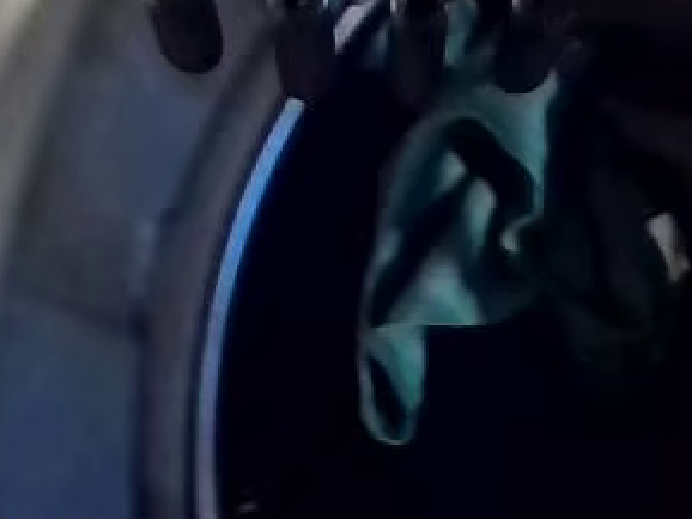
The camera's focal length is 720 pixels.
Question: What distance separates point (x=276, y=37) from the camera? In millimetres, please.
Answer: Its depth is about 153 mm.

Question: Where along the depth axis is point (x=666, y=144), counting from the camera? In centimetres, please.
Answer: Estimated at 6.5 cm.

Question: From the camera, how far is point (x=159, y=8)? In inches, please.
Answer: I'd estimate 5.8 in.

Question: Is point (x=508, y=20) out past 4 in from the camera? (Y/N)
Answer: Y.

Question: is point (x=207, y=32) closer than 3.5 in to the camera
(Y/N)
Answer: N.

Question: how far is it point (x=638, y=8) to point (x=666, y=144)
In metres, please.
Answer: 0.013 m

